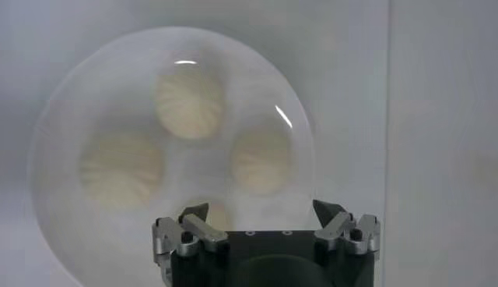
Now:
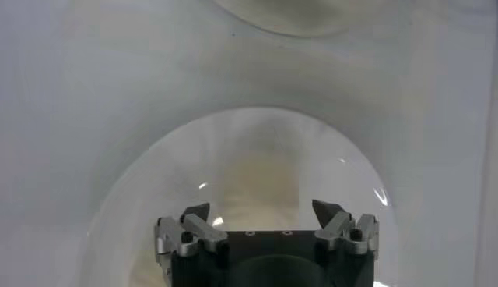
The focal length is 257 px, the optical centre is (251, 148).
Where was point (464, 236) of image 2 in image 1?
[374, 149]
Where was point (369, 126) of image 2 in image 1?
[286, 55]
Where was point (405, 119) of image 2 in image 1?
[317, 51]
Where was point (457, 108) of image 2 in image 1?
[361, 44]
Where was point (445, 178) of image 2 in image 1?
[355, 100]
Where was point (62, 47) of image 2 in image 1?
out of view
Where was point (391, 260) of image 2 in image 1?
[308, 159]
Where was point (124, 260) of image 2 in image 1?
[74, 154]
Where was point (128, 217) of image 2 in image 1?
[74, 115]
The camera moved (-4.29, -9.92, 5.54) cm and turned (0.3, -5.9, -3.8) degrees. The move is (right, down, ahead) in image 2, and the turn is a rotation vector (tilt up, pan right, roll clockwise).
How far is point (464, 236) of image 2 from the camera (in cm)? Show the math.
Match in image 1: (374, 149)
Lens distortion: small
Without the rotation = (374, 149) rotated by (-0.3, 5.9, 3.8) degrees = (408, 160)
Disparity in y = 160 − 236 = -76 px
Pixels from centre = 160 − 148 = 12 px
Depth = (focal length × move down − pixels from centre × move ahead) / disparity = (257 × (-9.92) − 12 × 5.54) / (-76) = (-2549.44 − 66.48) / (-76) = -2615.92 / (-76) = 34.4 cm
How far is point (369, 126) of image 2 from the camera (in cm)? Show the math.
Match in image 1: (286, 55)
Lens distortion: small
Without the rotation = (286, 55) rotated by (-0.3, 5.9, 3.8) degrees = (320, 58)
Disparity in y = 58 − 126 = -68 px
Pixels from centre = 58 − 148 = -90 px
Depth = (focal length × move down − pixels from centre × move ahead) / disparity = (257 × (-9.92) − (-90) × 5.54) / (-68) = (-2549.44 − (-498.6)) / (-68) = -2050.84 / (-68) = 30.2 cm
